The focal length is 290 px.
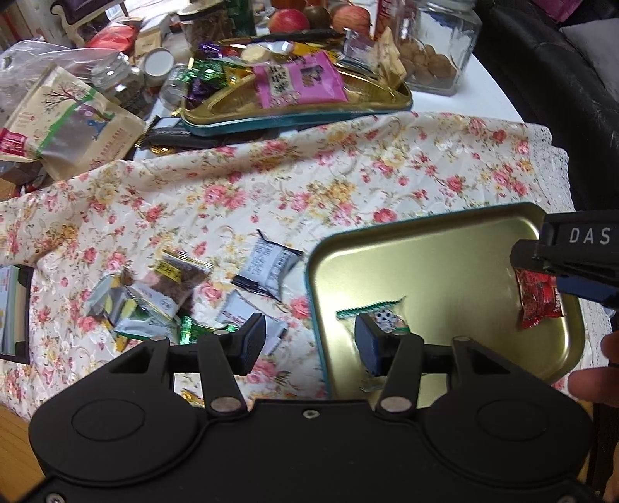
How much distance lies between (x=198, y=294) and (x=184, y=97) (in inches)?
9.39

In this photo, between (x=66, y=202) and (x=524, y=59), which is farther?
(x=524, y=59)

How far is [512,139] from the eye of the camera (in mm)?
323

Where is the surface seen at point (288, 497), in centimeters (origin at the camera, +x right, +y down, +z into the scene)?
(-0.4, 4.2, 3.6)

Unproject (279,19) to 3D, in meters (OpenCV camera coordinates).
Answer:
(-0.056, -0.400, 0.376)

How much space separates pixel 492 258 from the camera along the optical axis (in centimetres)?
27.6

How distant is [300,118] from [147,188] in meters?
0.200

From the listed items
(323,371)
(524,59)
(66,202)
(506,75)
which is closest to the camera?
(323,371)

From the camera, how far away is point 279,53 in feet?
0.999

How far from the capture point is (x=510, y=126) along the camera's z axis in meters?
0.310

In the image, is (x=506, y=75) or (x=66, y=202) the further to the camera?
(x=506, y=75)

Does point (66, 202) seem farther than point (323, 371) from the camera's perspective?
Yes

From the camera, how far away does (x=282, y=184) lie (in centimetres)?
31.8

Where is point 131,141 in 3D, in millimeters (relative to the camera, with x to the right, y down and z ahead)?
(-248, -151, 318)

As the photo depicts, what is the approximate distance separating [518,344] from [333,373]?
20.3 centimetres

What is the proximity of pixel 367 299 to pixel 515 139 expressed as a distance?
329 millimetres

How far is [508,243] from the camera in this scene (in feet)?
0.922

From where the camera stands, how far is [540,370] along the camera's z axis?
227 mm

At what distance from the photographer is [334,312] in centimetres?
26.2

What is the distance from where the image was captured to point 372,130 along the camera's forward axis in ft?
1.013

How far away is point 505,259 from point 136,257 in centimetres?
42.1

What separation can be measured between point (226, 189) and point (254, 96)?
0.402 feet

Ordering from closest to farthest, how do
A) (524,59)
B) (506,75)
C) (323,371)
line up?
(323,371) < (524,59) < (506,75)
